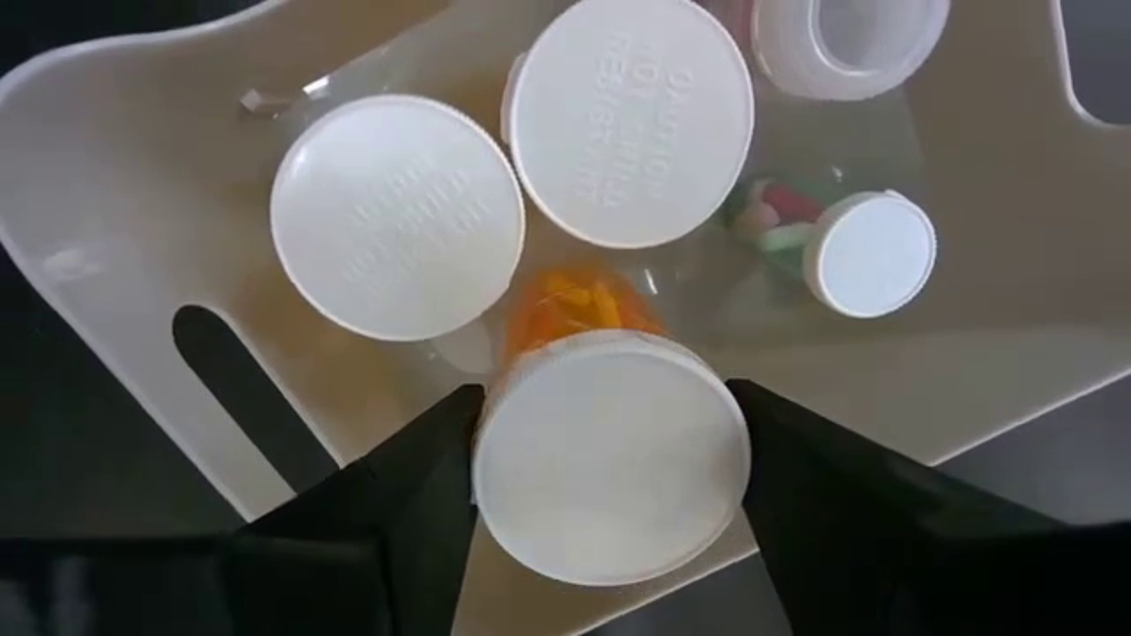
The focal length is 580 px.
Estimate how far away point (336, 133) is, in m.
0.086
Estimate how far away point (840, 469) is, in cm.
7.1
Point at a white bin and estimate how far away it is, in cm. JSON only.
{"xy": [1031, 170], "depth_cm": 13.3}
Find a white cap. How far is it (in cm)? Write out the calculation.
Pixel: (398, 221)
Edges: (345, 107), (450, 331)
Apparent span = √((450 - 345)² + (331 - 107)²) = 247 px
Physical span ≈ 3.9 cm
Distance = focal length · physical span / apparent span = 580 · 3.9 / 247 = 9.2 cm
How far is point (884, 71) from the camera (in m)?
0.107
